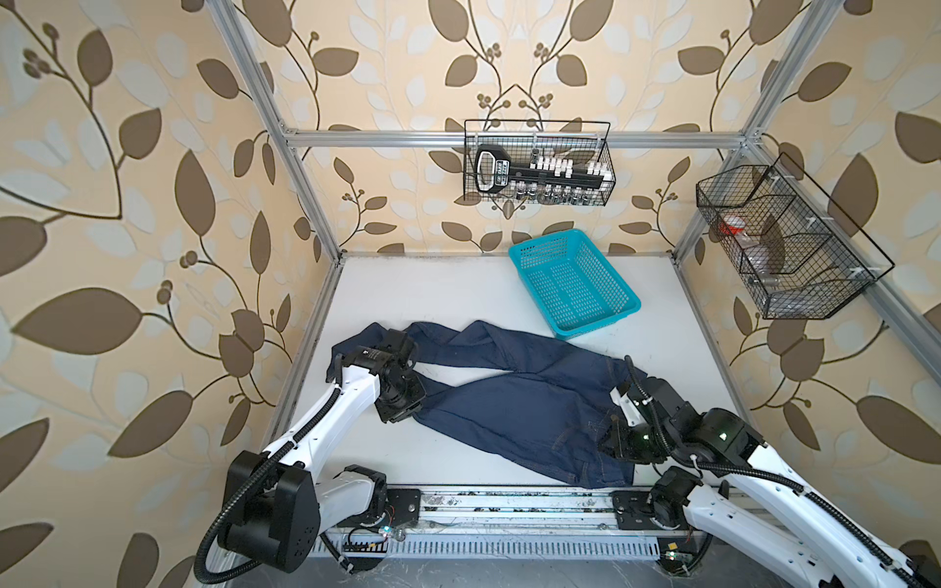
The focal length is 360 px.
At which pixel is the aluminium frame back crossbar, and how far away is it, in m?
(292, 140), 0.931 m
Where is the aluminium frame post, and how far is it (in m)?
(226, 13), 0.724 m
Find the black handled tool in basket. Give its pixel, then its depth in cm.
(492, 163), 84.0 cm
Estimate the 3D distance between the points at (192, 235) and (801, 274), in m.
1.212
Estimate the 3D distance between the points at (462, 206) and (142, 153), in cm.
72.1
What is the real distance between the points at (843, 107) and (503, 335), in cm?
85.3
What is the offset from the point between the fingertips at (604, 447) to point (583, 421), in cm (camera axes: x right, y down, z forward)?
-2.5, -3.1, 6.0
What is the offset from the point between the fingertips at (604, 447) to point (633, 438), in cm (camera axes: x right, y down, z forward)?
1.9, -5.8, -9.8
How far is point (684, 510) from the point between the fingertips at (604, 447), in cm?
16.2
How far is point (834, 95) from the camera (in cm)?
72.4
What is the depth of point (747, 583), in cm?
68.0
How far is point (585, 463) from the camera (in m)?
0.786
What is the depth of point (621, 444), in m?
0.635
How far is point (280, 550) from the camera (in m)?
0.400
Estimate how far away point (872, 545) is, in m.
0.419
